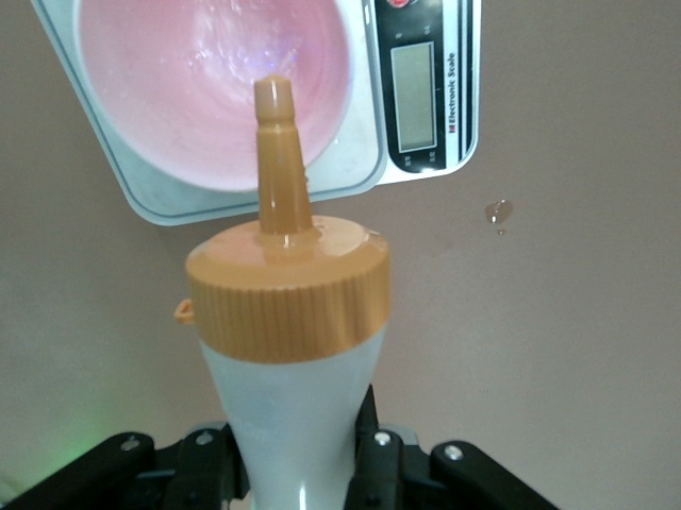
Measured from the camera, pixel (127, 231) is 27.9 cm away.
Of pixel (95, 58) and pixel (435, 241), the camera is closer to pixel (95, 58).
Pixel (140, 397) is at a depth of 36.8 cm.
